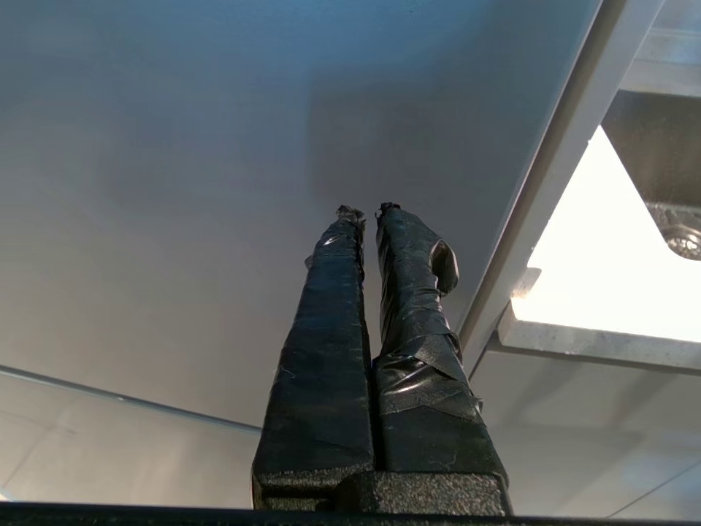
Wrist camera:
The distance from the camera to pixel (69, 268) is 27.9 cm.
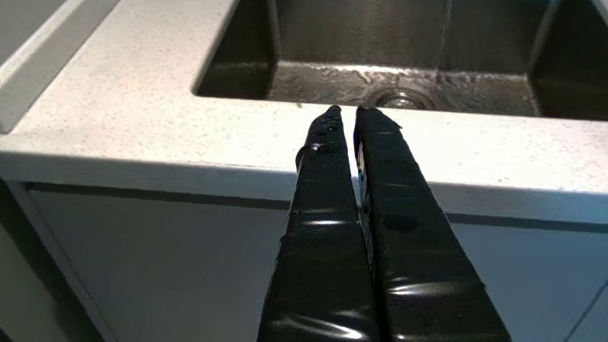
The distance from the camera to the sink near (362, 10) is 84.7 cm.
